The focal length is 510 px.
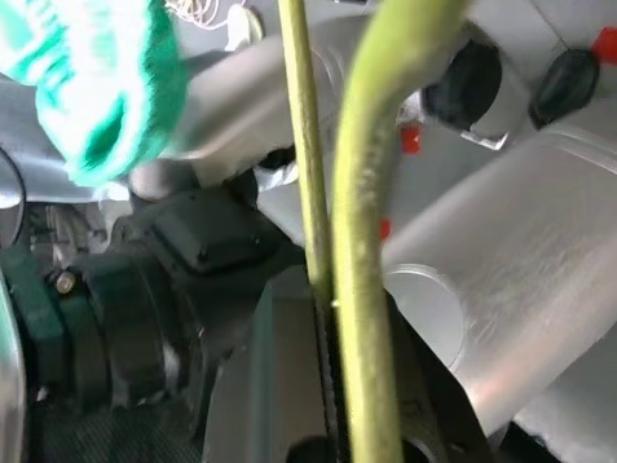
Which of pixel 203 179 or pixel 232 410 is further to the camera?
pixel 203 179

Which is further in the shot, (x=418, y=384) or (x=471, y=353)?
(x=471, y=353)

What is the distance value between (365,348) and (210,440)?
0.023 m

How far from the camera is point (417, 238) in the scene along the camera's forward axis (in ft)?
0.802

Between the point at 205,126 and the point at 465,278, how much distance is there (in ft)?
0.634

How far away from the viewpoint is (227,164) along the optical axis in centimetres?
32.9

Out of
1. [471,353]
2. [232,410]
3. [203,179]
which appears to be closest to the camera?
[232,410]

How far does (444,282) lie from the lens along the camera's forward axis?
0.740 feet

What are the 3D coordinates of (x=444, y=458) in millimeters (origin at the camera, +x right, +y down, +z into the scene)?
(16, 27, 62)

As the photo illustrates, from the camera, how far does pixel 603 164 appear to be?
274 millimetres

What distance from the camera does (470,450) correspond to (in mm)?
64

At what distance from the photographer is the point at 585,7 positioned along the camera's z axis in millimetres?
724

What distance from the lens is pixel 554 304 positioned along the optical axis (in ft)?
0.784

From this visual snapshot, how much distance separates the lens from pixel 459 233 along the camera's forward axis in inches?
9.61

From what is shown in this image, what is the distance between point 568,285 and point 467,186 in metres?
0.068

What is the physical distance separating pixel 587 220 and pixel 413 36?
0.722ft

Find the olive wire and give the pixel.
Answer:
(370,246)

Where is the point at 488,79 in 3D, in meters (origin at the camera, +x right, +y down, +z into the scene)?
(0.198, -0.168, 0.581)
